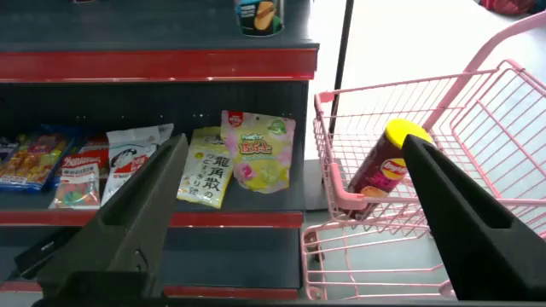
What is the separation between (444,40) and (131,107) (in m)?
2.731

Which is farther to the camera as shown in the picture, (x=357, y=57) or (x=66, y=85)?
(x=357, y=57)

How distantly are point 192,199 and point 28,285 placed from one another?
0.799m

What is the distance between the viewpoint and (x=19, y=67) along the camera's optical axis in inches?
15.44

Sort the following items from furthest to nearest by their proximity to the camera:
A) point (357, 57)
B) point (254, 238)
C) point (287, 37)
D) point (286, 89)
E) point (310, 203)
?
1. point (357, 57)
2. point (310, 203)
3. point (254, 238)
4. point (286, 89)
5. point (287, 37)

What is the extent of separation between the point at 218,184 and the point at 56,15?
0.459 meters

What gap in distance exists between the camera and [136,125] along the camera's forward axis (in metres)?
0.881

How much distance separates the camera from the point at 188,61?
1.237 ft

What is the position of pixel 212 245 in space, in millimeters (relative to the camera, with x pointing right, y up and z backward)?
(-224, -337, -1043)

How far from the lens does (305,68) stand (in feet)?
1.235

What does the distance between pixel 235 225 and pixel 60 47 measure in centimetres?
50.0

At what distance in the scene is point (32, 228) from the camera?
108.9 cm

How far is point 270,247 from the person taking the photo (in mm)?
1028

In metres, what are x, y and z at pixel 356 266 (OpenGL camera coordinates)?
(0.322, -0.430, -1.078)

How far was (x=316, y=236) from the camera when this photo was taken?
105.9 cm

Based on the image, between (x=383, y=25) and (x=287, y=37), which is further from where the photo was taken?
(x=383, y=25)

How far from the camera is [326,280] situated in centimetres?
101.3

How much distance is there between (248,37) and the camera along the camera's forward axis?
0.385 meters

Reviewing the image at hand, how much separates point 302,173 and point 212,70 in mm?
437

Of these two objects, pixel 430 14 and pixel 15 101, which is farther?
pixel 430 14

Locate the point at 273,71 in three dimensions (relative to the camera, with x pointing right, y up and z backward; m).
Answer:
(0.001, 0.112, -0.379)

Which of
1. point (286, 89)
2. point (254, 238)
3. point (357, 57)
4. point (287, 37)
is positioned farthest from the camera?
point (357, 57)

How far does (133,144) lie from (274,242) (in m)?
0.591
